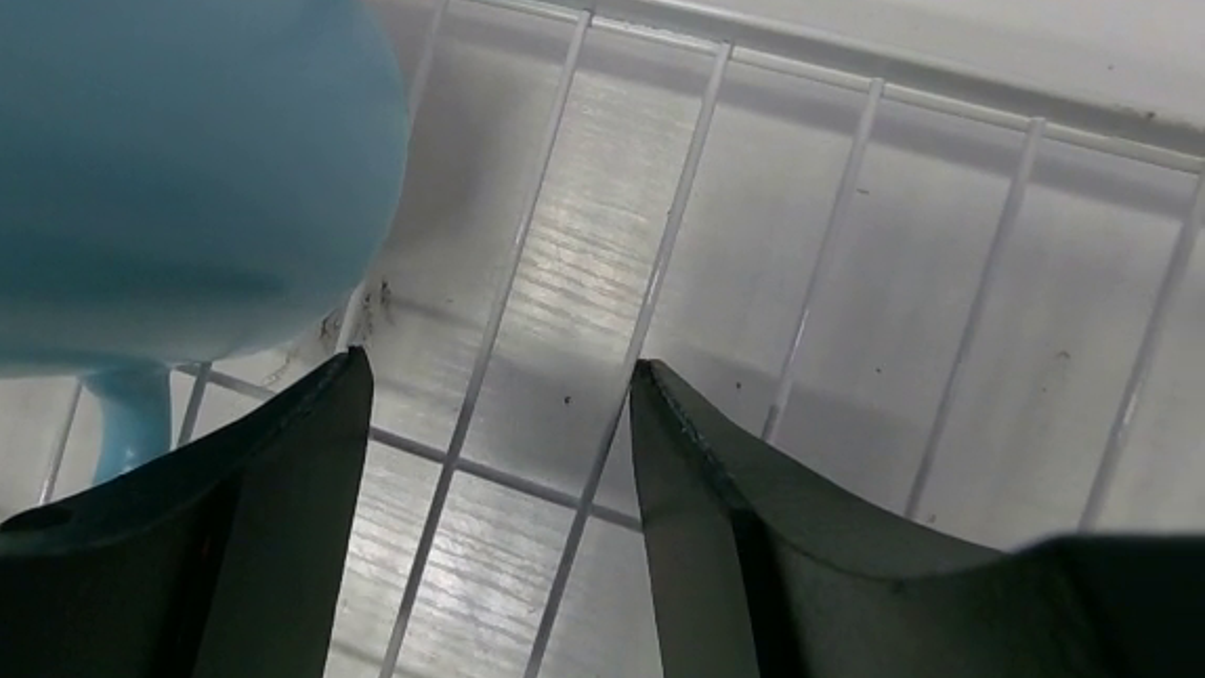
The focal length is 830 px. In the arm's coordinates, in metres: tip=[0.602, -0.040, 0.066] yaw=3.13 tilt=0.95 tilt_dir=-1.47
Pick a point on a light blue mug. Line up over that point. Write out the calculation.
Light blue mug: at (135, 112)
Going straight down, the gripper lands at: (536, 362)
Offset right in the picture ≈ -0.034 m
Offset up in the picture ≈ 0.035 m
Picture right, in the arm's axes = (cos(yaw), sin(yaw)) = (cos(3.13), sin(3.13)) = (-1.000, 0.012)
Picture up, in the arm's axes = (-sin(yaw), cos(yaw)) = (-0.012, -1.000)
Move = offset right × picture right + offset up × picture up = -0.034 × (-1.000, 0.012) + 0.035 × (-0.012, -1.000) = (0.034, -0.035) m
New position = tip + move = (0.602, -0.040) + (0.034, -0.035) = (0.636, -0.075) m
Length of the move = √(0.034² + (-0.035)²) = 0.049 m
Already lined up (within 0.02 m)? 0.049 ≥ 0.02, so no
